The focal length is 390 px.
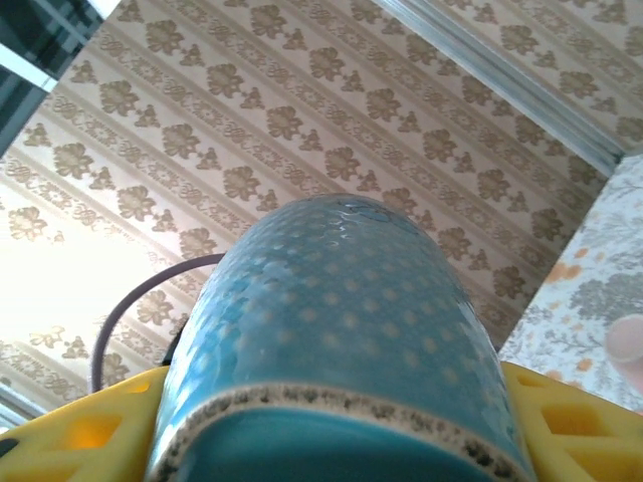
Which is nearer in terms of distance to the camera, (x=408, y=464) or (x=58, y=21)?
(x=408, y=464)

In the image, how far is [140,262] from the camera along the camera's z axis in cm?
72.3

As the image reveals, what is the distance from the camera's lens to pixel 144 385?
8.2 cm

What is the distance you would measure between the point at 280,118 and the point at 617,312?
2.038 feet

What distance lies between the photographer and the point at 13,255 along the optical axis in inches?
27.58

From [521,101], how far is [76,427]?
0.878 meters

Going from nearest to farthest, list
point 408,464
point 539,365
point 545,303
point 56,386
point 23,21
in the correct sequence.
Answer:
point 408,464
point 539,365
point 545,303
point 56,386
point 23,21

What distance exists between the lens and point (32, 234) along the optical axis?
0.703 m

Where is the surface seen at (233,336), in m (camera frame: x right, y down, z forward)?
(-0.017, 0.018, 0.073)

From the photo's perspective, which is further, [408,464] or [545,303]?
[545,303]

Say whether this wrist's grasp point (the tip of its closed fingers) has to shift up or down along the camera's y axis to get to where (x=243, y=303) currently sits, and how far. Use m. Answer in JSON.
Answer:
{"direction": "up", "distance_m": 0.023}

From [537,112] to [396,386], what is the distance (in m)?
0.862

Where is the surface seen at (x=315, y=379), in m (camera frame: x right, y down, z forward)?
(-0.001, 0.022, 0.061)

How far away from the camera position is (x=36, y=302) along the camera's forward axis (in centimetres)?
70.7

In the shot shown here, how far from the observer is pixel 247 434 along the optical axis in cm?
6.1

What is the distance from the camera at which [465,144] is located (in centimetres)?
77.3

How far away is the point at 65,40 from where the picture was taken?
235.3 cm

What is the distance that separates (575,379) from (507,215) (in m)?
0.353

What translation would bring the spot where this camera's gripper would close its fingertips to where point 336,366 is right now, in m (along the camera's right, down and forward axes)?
(0.001, -0.015, -0.030)

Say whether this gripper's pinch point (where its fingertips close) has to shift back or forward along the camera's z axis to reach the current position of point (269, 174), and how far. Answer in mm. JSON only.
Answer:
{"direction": "forward", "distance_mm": 650}

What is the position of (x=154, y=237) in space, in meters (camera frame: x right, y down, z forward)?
(-0.316, -0.006, 0.725)

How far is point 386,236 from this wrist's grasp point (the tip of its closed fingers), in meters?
0.040

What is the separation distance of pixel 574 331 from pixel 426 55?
56.0 centimetres

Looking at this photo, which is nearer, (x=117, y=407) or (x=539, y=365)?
(x=117, y=407)

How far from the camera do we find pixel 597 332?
53.4 centimetres

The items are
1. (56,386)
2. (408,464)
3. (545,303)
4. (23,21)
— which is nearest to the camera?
(408,464)

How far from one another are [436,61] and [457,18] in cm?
8.0
